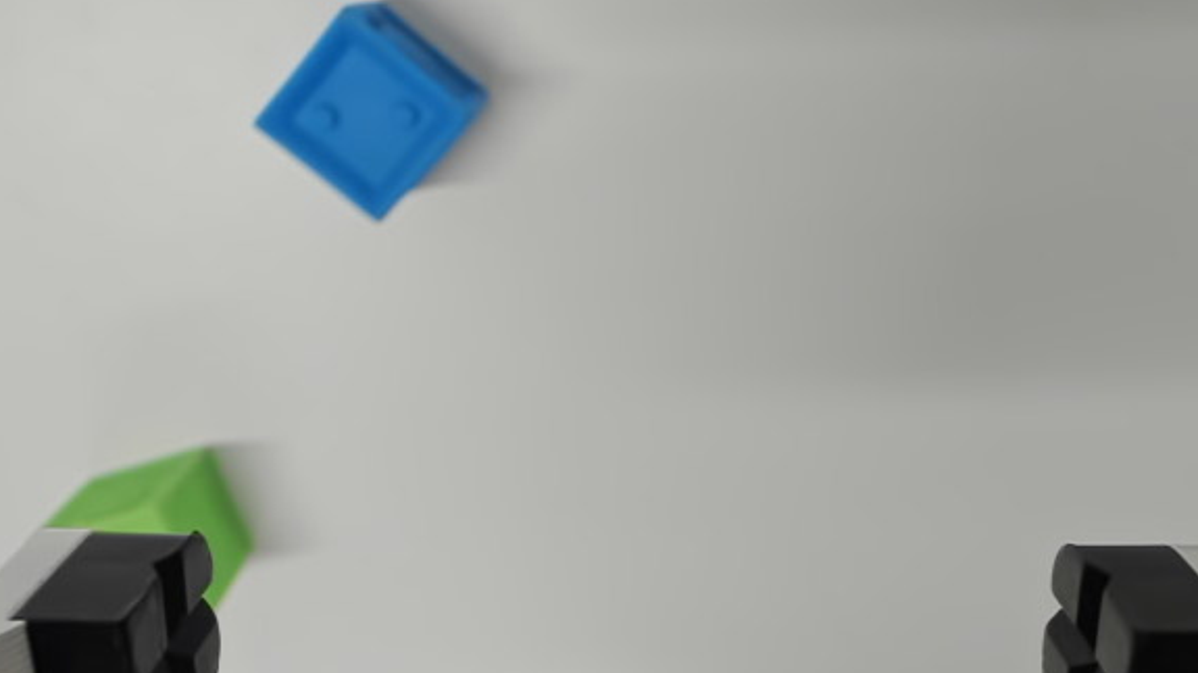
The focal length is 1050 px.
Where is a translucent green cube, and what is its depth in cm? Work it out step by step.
Position in the image: (171, 494)
Endpoints: (103, 475), (252, 546)
Size in pixels = sqrt((252 - 103)**2 + (546 - 475)**2) = 165 px
True size ~ 6.8 cm
Distance from the camera = focal length * true size / size in pixels = 1050 * 6.8 / 165 = 43.3 cm
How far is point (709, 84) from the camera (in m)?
0.415
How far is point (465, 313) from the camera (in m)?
0.439
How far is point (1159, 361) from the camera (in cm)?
45.1
